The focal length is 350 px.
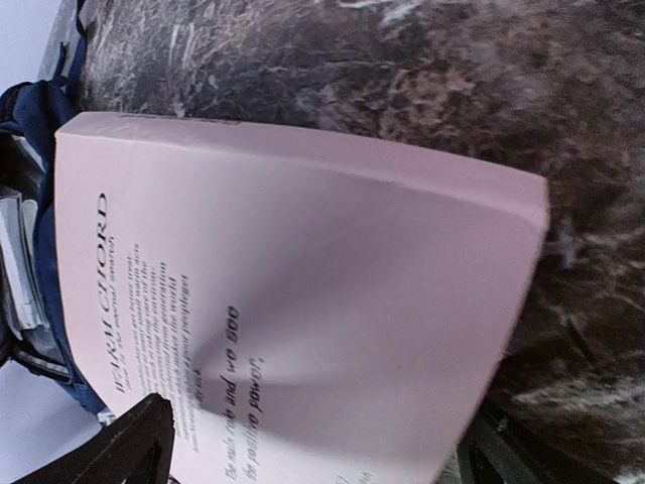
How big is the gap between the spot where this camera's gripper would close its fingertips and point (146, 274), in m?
0.069

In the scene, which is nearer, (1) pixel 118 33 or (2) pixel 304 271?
(2) pixel 304 271

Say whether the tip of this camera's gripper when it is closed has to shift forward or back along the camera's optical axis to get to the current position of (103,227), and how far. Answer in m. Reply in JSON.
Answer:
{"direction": "forward", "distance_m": 0.024}

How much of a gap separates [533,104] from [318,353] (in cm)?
7.9

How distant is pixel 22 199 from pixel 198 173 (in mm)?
312

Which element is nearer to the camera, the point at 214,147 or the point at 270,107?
the point at 214,147

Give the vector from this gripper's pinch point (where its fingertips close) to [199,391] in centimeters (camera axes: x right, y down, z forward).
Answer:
(-3.7, -0.5, 0.5)

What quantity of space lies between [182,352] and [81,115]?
141 mm

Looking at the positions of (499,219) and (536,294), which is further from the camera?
(536,294)

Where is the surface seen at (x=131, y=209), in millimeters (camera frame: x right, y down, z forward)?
(-60, -11, 103)

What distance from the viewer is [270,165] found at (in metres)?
0.070

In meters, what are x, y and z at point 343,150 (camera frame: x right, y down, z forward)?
(0.006, -0.019, 0.070)

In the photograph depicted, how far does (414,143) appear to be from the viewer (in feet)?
0.300

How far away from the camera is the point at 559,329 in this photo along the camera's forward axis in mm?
75

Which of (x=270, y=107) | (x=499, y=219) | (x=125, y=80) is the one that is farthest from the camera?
(x=125, y=80)

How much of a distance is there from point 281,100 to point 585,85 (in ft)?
0.318

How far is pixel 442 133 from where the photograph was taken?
8.6 centimetres

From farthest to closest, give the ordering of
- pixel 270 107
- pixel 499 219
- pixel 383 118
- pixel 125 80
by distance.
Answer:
pixel 125 80, pixel 270 107, pixel 383 118, pixel 499 219

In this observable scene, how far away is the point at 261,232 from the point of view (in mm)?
74

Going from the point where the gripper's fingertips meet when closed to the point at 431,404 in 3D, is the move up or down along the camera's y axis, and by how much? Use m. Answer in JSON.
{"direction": "up", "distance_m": 0.019}

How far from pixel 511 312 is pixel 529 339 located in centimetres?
4.2

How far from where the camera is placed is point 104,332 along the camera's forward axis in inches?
5.31

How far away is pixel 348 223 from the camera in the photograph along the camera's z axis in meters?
0.064

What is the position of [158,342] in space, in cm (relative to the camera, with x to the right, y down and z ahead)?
(-5.2, 3.4, 10.6)

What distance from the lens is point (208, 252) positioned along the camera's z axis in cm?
8.4

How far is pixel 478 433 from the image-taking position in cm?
8.1
